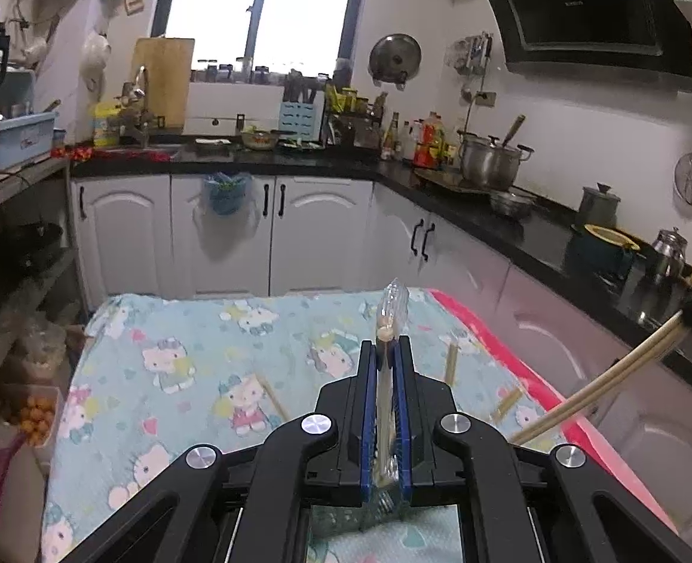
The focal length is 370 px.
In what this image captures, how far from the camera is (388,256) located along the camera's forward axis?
4.600 ft

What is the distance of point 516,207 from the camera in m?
0.960

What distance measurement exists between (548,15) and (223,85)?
1500 millimetres

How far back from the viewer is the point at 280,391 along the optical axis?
0.526 metres

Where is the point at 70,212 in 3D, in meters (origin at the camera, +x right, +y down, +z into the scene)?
(-1.052, -0.242, 1.093)

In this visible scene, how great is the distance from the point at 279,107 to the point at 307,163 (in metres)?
0.537

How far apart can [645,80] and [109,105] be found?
2.204 m

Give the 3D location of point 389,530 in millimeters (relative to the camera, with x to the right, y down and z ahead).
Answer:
(42, 275, 338)

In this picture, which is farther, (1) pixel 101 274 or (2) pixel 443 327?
(1) pixel 101 274

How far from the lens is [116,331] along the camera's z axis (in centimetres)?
56.6

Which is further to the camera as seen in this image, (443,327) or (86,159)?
(86,159)

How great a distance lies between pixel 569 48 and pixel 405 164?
942 millimetres

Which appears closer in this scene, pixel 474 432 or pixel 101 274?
pixel 474 432

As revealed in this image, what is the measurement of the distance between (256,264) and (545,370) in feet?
3.770

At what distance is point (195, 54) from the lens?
5.018ft

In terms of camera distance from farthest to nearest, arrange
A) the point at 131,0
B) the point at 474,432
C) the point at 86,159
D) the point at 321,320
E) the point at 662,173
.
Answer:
1. the point at 131,0
2. the point at 86,159
3. the point at 662,173
4. the point at 321,320
5. the point at 474,432

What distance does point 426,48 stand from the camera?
1747 mm

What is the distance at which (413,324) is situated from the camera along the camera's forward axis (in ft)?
2.398

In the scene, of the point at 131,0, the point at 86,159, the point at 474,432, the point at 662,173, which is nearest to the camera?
the point at 474,432

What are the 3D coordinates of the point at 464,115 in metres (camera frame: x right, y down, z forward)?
(0.599, -0.860, 1.699)

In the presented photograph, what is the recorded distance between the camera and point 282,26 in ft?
5.279

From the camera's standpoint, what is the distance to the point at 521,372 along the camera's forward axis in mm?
610

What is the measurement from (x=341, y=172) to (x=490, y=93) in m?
0.852
